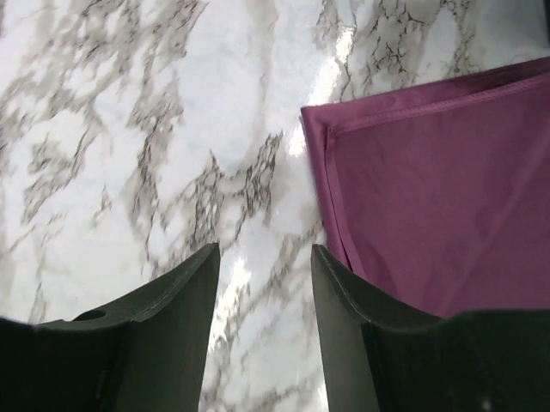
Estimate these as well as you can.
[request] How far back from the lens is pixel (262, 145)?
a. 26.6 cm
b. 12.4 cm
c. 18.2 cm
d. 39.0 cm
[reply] a
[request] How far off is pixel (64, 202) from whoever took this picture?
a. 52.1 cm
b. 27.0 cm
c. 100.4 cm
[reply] b
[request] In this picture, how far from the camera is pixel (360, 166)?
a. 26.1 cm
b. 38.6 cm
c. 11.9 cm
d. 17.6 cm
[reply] a
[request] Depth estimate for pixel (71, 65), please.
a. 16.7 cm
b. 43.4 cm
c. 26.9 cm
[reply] c
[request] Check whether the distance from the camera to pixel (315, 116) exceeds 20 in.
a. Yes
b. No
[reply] b
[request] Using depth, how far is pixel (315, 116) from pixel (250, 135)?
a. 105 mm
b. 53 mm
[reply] b
